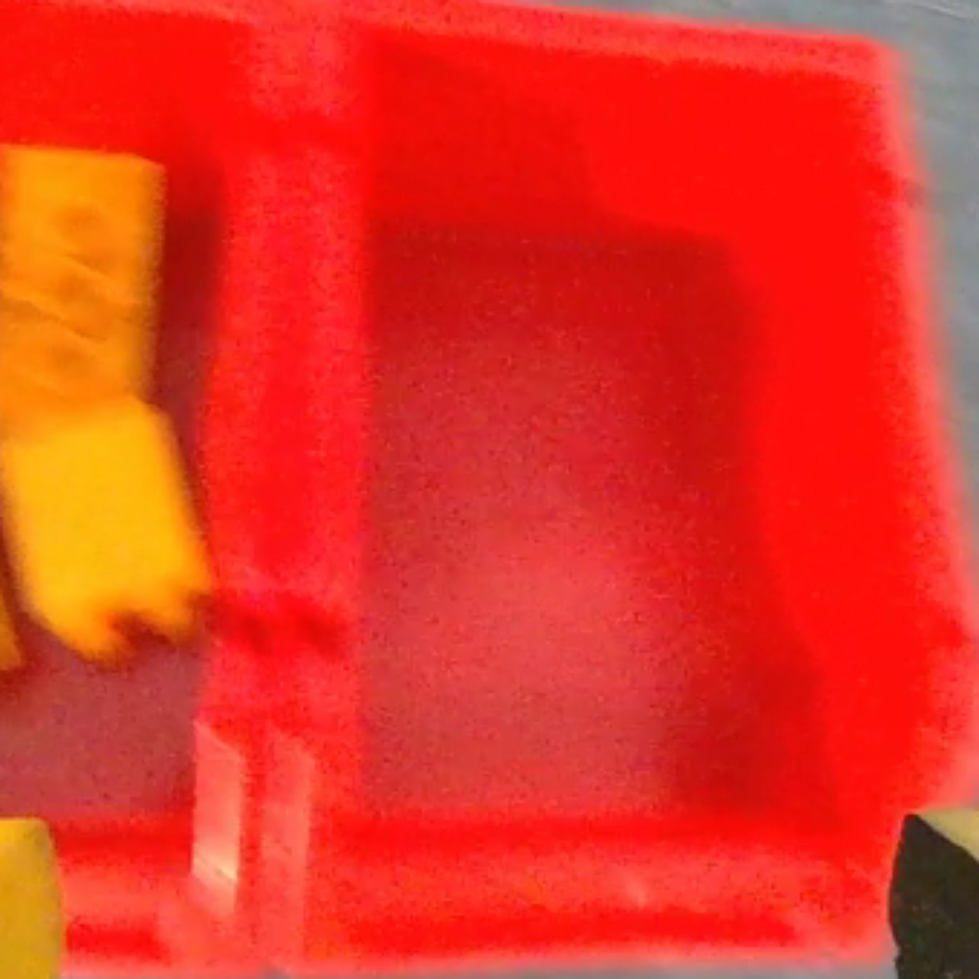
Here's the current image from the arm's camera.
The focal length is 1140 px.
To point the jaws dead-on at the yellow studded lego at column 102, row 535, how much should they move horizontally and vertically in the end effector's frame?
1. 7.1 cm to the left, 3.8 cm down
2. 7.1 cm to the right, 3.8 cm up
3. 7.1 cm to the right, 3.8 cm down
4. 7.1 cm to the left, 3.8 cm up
1
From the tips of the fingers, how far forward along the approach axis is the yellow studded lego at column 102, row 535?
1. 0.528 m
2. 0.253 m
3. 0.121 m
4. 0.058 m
3
